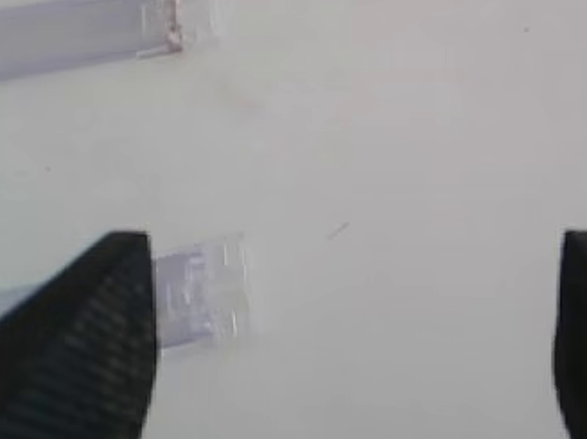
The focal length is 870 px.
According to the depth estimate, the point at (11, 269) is 0.348 m from the camera.
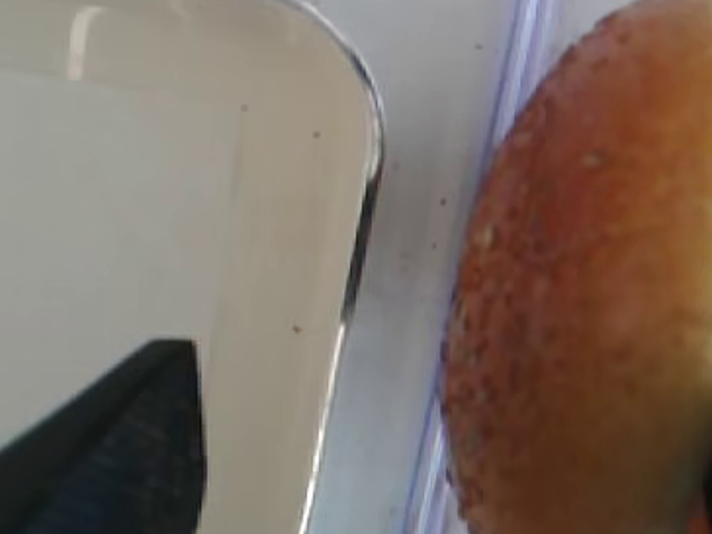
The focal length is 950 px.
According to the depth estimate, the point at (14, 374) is 0.223 m from the camera.
